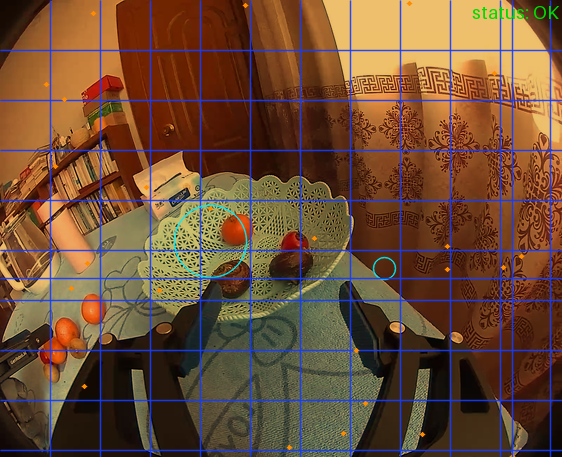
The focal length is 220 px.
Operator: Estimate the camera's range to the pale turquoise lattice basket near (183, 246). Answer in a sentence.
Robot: The pale turquoise lattice basket near (183, 246) sits about 24.6 cm away.
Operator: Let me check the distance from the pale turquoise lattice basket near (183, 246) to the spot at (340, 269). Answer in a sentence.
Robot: My estimate is 18.4 cm.
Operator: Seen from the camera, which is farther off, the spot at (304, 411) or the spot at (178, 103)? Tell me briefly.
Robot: The spot at (178, 103).
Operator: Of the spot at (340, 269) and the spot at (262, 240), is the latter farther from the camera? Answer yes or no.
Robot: Yes.
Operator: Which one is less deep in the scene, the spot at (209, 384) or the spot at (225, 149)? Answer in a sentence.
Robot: The spot at (209, 384) is nearer.
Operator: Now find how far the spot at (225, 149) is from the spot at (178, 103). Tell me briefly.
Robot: roughly 42.0 cm
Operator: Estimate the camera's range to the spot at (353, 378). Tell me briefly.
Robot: Looks like 11.3 cm.
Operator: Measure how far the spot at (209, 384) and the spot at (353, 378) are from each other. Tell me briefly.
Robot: 10.6 cm
